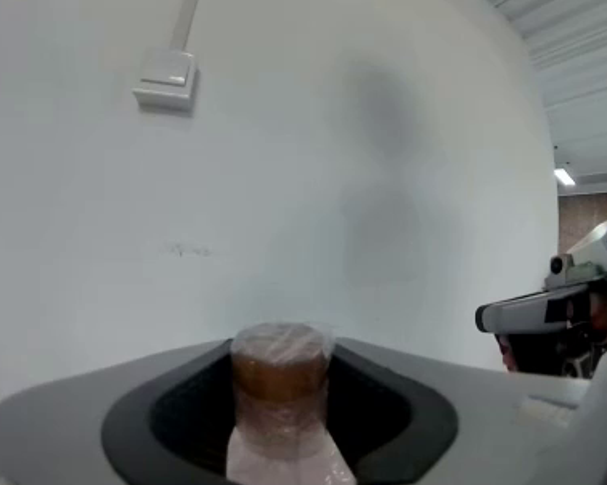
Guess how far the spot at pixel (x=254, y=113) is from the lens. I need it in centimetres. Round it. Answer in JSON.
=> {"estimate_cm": 37}
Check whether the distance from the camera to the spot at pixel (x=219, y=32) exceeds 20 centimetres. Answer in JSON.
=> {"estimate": true}
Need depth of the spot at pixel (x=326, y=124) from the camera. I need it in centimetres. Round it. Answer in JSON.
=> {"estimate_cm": 42}
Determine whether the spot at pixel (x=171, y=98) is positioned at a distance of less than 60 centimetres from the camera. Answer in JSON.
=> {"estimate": true}
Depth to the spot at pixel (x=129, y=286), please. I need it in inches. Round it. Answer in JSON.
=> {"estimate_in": 12}
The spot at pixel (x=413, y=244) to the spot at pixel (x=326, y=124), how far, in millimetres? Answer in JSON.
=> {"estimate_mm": 321}
